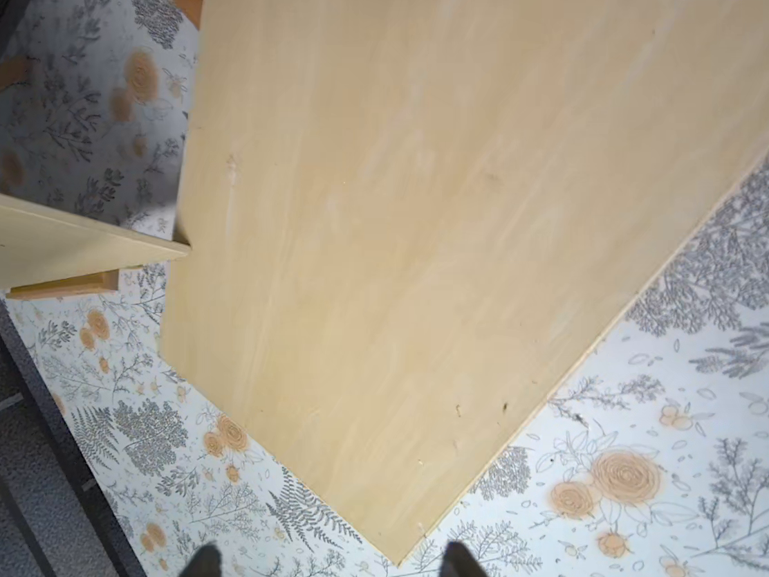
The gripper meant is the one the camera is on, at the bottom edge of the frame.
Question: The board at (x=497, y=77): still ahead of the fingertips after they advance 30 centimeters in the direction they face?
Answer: No.

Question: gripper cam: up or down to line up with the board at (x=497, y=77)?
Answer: Up.

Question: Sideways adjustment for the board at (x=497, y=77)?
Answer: 7.4 centimeters right.

